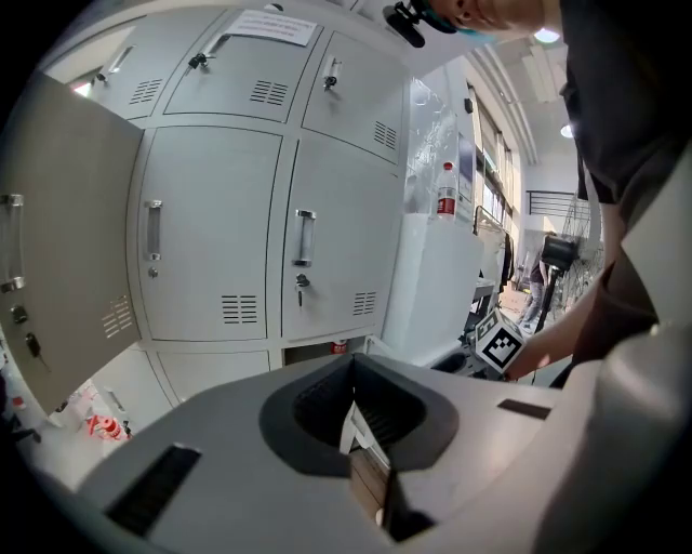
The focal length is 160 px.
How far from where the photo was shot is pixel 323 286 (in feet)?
1.163

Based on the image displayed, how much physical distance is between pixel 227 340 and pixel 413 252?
49.9cm

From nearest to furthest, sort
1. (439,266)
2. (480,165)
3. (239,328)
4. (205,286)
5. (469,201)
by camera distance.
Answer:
(205,286)
(239,328)
(439,266)
(469,201)
(480,165)

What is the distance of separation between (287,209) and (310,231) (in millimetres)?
63

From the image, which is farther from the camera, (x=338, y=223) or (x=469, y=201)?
(x=469, y=201)

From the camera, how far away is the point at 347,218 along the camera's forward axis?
34.9 cm

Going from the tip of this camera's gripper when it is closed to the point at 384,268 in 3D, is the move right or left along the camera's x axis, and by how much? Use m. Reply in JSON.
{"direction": "right", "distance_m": 0.086}

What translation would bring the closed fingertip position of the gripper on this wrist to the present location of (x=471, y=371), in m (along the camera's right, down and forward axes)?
(0.204, 0.113, 0.109)

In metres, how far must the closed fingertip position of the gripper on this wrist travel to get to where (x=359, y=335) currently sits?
0.358

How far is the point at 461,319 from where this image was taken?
67.3 centimetres

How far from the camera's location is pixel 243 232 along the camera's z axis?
0.263 metres

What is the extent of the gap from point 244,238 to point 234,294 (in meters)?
0.110

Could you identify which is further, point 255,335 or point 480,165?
point 480,165

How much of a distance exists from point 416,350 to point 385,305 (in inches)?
8.98

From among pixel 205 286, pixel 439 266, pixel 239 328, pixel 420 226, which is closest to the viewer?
pixel 205 286

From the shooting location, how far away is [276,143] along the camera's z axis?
0.810 ft

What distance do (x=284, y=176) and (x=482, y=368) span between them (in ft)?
1.613

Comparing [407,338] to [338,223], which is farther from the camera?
[407,338]

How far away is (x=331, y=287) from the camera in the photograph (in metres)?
0.365

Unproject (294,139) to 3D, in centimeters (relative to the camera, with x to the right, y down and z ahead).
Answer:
(-10.9, -27.2, 25.9)

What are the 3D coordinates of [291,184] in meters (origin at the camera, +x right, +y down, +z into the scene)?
(-0.112, -0.176, 0.281)

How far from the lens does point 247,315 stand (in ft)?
0.971

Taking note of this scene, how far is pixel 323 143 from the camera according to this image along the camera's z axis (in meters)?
0.286

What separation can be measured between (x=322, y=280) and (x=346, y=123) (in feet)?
1.207

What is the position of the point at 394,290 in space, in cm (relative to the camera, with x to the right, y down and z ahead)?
(13.5, 4.4, 48.1)

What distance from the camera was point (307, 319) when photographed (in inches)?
13.89

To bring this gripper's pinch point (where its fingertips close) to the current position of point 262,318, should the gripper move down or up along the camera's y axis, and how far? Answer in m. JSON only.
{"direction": "down", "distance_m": 0.036}
